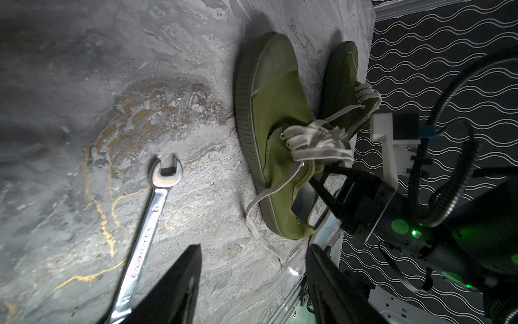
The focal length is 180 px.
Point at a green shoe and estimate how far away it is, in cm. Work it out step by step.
Position in the image: (344, 92)
Edge pixels: (328, 62), (361, 128)
Size in the image = √((361 − 328)² + (128 − 62)²) = 74 px
Physical size ≈ 14.0 cm
Distance from the camera = focal length × physical size ÷ size in the image = 180 × 14.0 ÷ 74 = 34.1 cm
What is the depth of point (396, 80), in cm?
63.2
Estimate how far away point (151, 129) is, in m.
0.143
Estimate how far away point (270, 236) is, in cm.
31.1
